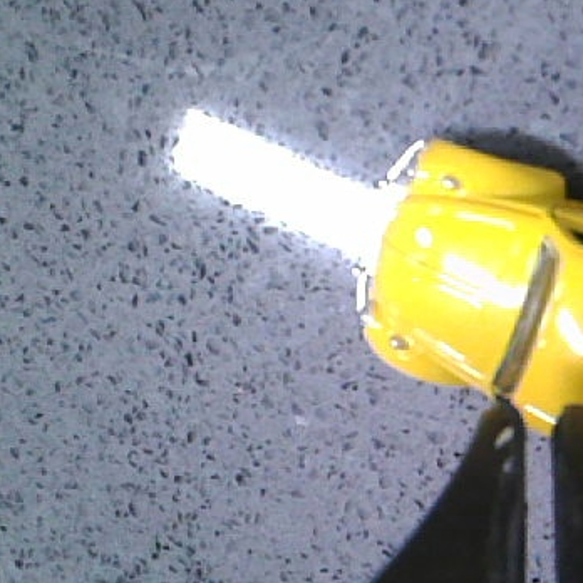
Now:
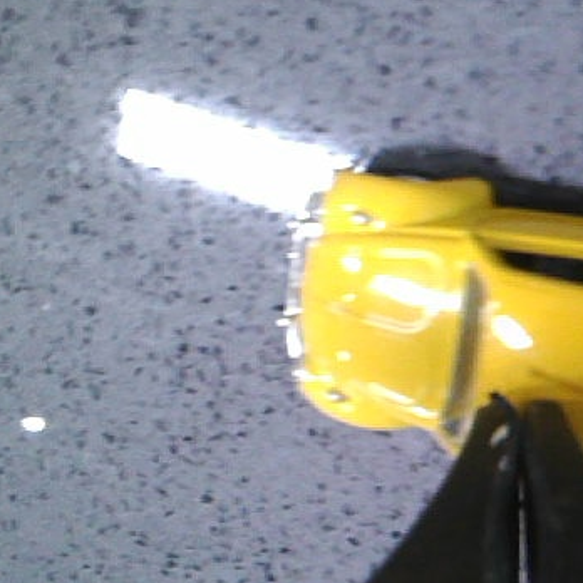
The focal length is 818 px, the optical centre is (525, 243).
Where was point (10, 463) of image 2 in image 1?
[271, 455]
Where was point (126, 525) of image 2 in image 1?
[375, 532]
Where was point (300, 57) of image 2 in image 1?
out of view
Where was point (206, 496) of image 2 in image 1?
hidden
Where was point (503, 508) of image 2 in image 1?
on the gripper
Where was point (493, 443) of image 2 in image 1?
on the gripper
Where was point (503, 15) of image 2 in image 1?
out of view
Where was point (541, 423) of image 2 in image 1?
on the gripper
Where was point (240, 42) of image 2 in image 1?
out of view
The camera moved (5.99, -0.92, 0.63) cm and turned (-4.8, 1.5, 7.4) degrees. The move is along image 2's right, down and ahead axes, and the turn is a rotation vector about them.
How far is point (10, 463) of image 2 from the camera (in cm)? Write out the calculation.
Same point in image 1: (271, 455)
Lens distortion: too large to triangulate
Depth ≈ 19.2 cm
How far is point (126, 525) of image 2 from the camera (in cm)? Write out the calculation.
Same point in image 1: (375, 532)
Lens distortion: small
Corrected for the turn = (375, 532) rotated by (4.8, -1.5, -7.4) degrees = (390, 476)
Shift in x = 390 - 126 = 264 px
Pixels from centre = 390 - 525 = -135 px
Depth = (focal length × move right - pixels from centre × move ahead) / shift = (818 × 5.99 - (-135) × 0.63) / 264 = (4899.82 - (-85.05)) / 264 = 4984.87 / 264 = 18.9 cm
